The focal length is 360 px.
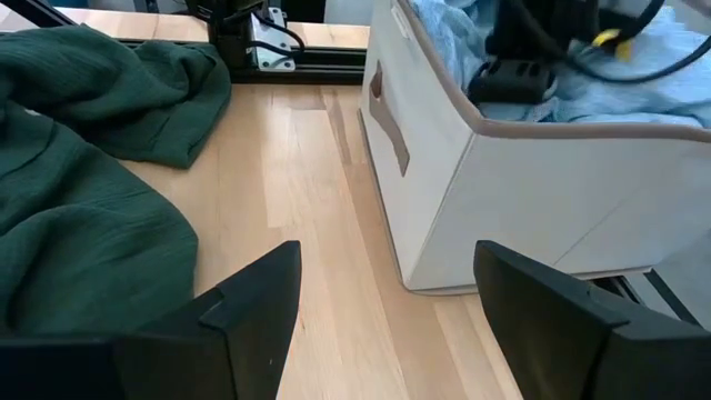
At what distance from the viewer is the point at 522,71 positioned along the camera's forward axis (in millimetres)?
287

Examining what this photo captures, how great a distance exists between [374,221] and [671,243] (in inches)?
12.15

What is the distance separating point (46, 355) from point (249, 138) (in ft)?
1.478

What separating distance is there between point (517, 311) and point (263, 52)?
0.557 m

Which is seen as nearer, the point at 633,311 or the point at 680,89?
the point at 633,311

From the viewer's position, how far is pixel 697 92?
0.256 m

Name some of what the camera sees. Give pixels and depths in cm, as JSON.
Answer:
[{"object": "green garment", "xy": [90, 189], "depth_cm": 31.8}]

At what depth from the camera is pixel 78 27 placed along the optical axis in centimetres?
34.7

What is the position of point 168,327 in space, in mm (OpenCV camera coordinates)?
(-30, 21, 58)

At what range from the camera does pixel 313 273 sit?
352 millimetres

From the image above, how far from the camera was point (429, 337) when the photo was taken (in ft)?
1.085

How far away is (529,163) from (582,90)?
117 millimetres

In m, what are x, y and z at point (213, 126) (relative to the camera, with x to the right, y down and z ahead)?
(-0.181, -0.093, 0.462)

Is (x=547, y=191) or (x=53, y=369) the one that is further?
(x=547, y=191)

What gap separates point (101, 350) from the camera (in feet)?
0.109

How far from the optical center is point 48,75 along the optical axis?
1.059 ft

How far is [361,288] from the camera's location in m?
0.351
